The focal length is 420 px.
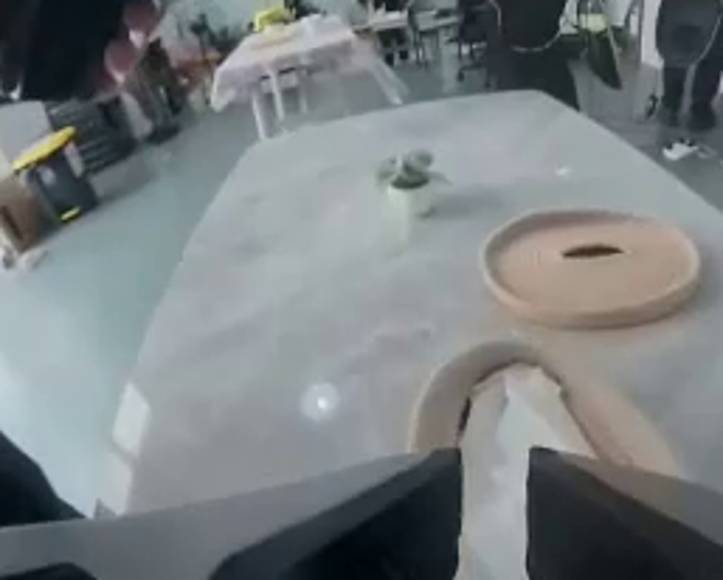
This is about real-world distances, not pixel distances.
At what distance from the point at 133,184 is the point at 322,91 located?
2489mm

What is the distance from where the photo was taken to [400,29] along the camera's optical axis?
3592 millimetres

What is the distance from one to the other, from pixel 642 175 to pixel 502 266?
0.279m

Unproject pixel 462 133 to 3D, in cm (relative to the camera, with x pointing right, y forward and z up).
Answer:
(16.5, 68.2, 26.8)

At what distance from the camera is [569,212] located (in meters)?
0.409

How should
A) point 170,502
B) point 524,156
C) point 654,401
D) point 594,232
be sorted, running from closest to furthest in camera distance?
point 654,401
point 170,502
point 594,232
point 524,156

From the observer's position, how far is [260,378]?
38.7 centimetres

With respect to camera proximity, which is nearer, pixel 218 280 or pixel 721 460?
pixel 721 460

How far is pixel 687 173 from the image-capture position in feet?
5.269

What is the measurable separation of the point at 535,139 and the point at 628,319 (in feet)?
1.334

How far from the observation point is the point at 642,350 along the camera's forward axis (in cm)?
29.4

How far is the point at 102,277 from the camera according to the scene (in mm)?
2605

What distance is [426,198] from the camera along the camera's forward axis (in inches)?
19.66

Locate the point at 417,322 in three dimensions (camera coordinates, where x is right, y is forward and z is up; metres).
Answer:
(0.050, 0.386, -0.030)

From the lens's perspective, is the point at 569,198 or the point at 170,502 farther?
the point at 569,198

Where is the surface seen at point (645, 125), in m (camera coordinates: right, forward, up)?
(1.661, 2.018, 0.986)

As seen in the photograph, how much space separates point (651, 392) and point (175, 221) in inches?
118.28

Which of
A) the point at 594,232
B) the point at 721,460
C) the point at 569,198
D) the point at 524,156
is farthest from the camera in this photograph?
the point at 524,156

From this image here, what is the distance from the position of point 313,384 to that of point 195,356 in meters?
0.138

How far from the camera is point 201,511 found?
3.72 inches

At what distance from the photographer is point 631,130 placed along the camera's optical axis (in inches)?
79.03

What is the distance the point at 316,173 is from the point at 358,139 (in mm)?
135
